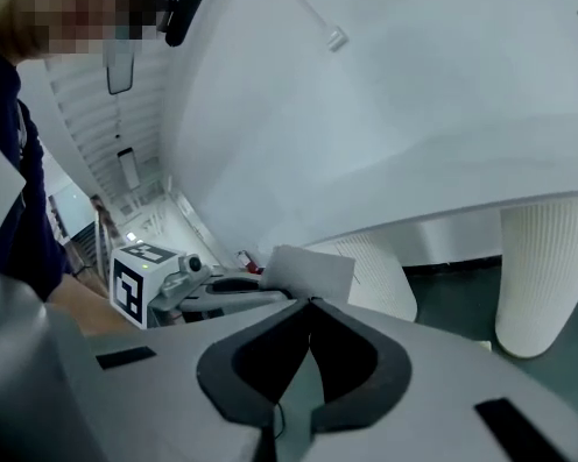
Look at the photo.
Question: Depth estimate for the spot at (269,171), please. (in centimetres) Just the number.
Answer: 115.4

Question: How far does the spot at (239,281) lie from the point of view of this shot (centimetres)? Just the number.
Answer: 21.2

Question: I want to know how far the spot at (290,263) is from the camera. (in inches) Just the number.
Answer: 7.3

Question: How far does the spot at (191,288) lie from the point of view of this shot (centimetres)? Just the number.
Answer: 18.7

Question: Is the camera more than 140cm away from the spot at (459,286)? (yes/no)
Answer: No

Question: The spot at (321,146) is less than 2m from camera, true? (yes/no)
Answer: Yes

